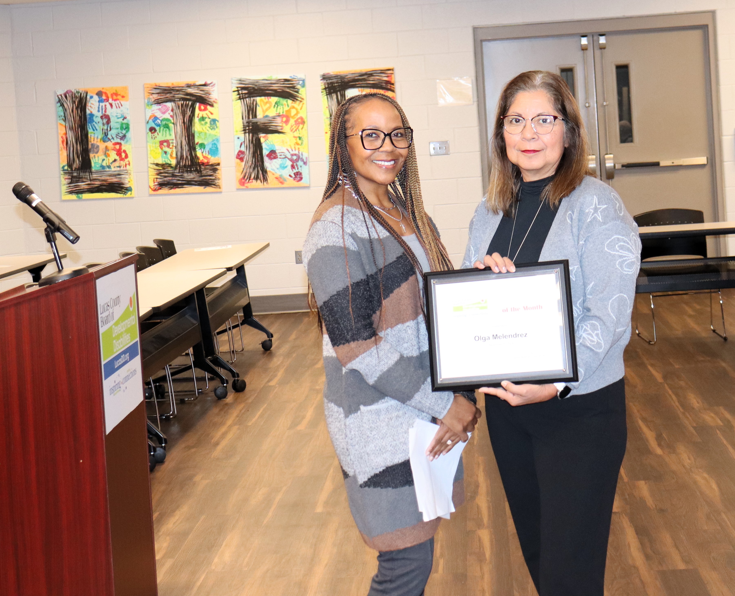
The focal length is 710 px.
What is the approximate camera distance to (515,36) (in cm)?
656

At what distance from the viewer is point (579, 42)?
6.59m

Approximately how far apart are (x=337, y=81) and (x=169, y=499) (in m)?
4.64

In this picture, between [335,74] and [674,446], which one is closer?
[674,446]

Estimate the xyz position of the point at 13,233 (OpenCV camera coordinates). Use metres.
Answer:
(-3.39, -0.62, 6.83)

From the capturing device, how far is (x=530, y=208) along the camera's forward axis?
1.54 m

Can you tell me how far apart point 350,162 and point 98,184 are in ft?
19.5

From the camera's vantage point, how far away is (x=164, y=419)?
13.3ft

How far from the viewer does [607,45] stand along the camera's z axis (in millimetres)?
6590

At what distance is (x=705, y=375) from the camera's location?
4113 millimetres

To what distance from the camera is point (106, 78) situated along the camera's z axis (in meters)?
6.70

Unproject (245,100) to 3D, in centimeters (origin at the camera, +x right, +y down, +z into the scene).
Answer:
(-114, -184, 664)

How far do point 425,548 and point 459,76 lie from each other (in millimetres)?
5790

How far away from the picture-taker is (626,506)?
2.61m

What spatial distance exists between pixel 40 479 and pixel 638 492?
2.15m

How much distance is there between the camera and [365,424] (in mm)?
1380

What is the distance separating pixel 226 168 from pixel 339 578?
511 cm

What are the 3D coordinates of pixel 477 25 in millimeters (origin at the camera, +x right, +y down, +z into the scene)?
(1014, -2502, 6551)

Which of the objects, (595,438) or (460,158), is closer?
(595,438)

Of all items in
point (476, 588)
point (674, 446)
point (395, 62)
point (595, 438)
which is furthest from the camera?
point (395, 62)

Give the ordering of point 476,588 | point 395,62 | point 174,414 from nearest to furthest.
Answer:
point 476,588, point 174,414, point 395,62

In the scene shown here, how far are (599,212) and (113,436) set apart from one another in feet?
4.16

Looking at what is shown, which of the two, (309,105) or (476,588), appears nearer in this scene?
(476,588)
